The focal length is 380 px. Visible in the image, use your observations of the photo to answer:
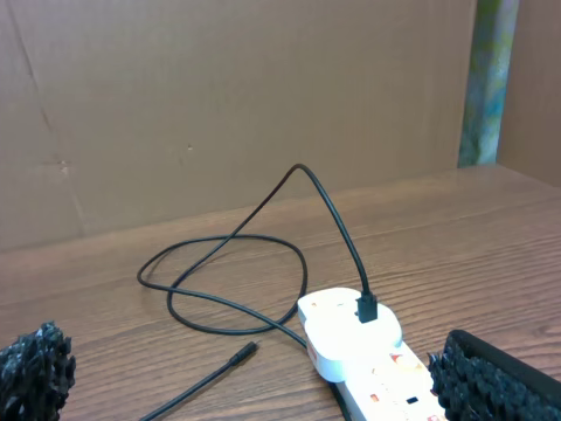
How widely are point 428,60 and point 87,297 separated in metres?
0.60

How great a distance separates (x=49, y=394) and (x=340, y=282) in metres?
0.36

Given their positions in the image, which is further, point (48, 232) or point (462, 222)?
point (48, 232)

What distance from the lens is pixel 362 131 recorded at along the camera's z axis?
2.073 feet

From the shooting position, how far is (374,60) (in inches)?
23.28

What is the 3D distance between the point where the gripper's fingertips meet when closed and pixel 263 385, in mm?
239

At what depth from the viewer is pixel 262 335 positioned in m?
0.36

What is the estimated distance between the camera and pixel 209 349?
34.9 centimetres

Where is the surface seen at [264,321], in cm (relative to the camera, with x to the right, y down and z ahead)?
(-1.6, 10.7, 36.7)

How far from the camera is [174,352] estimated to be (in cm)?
34.9

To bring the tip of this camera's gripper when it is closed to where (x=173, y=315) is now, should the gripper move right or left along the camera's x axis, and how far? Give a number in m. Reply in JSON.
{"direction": "left", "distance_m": 0.107}

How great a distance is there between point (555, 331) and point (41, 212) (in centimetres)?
65.6

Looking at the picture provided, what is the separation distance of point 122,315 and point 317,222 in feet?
0.95

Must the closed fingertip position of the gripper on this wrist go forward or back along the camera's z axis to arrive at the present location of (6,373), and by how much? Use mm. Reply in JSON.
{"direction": "back", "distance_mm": 27}

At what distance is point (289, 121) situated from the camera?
59.9cm

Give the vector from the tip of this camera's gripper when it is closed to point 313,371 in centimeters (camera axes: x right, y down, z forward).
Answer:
(3.3, 9.9, 22.1)

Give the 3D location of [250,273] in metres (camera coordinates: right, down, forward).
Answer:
(-0.036, 0.075, 0.456)

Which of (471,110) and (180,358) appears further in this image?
(471,110)

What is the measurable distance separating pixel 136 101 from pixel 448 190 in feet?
1.63

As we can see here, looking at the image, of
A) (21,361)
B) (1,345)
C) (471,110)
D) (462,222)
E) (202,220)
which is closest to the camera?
(21,361)

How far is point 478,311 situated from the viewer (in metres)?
0.36

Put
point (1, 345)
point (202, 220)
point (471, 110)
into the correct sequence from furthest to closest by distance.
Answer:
point (471, 110) > point (202, 220) > point (1, 345)

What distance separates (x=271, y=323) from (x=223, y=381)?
0.231 feet

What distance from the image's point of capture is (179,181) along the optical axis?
597mm

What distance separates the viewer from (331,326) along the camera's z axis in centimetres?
28.4

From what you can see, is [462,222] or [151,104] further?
[151,104]

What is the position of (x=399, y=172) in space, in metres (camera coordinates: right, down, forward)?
(0.206, -0.066, 0.676)
